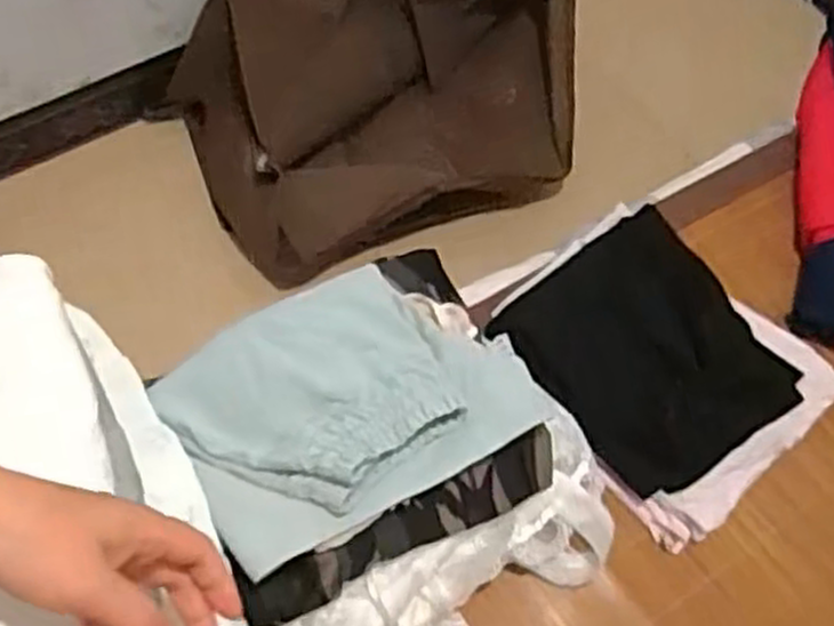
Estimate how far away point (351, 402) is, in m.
0.68
